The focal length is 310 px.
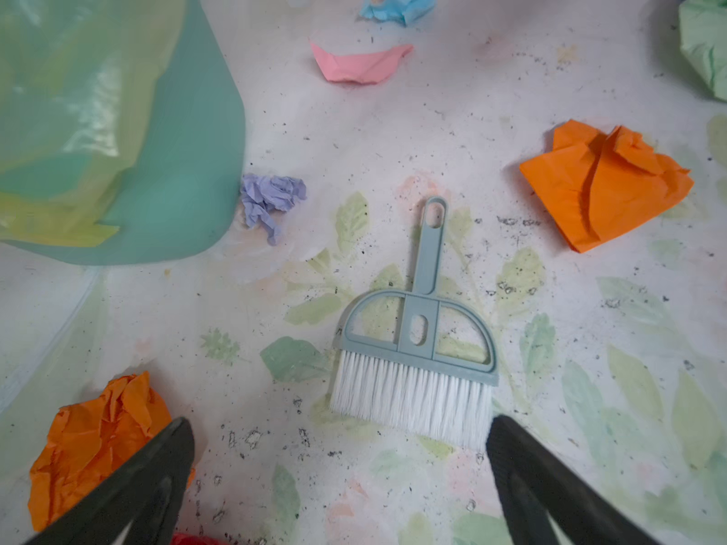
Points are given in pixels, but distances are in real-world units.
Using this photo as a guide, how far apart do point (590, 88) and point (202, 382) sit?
402mm

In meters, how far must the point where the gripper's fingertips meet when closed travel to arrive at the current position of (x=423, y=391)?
0.133

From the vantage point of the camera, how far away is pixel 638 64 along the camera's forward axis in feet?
0.943

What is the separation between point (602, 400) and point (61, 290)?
434mm

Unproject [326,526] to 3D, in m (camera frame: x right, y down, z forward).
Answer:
(-0.025, 0.150, 0.197)

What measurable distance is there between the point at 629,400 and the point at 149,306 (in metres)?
0.355

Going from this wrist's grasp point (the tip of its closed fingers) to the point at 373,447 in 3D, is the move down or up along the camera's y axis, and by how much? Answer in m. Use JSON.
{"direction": "down", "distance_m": 0.061}

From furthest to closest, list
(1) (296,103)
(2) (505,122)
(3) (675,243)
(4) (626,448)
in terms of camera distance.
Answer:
(1) (296,103) → (2) (505,122) → (3) (675,243) → (4) (626,448)

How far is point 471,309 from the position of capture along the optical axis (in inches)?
8.91

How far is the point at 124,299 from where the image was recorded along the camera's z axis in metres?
0.253

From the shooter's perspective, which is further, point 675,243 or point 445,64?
point 445,64

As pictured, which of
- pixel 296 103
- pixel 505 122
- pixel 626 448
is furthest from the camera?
pixel 296 103

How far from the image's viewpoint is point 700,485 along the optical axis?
0.635 feet

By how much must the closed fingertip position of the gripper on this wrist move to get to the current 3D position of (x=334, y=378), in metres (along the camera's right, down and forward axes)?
(-0.015, 0.024, 0.128)

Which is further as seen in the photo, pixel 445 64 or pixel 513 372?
pixel 445 64

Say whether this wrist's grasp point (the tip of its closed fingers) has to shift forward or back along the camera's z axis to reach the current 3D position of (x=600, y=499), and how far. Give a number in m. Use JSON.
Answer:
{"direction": "back", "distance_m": 0.031}

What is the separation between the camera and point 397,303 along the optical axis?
0.778ft

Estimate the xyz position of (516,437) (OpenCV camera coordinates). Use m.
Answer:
(0.041, 0.042, 0.087)

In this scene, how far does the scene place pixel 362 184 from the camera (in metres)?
0.271

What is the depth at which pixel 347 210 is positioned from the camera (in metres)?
0.264

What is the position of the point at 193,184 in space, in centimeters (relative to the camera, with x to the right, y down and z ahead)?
(-11.8, -5.7, 20.3)

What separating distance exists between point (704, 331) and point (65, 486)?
427mm

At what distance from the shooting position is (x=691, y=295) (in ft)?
0.738

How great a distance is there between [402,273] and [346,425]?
11.1 cm

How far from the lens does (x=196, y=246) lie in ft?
0.798

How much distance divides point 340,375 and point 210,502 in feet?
0.382

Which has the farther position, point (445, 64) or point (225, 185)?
point (445, 64)
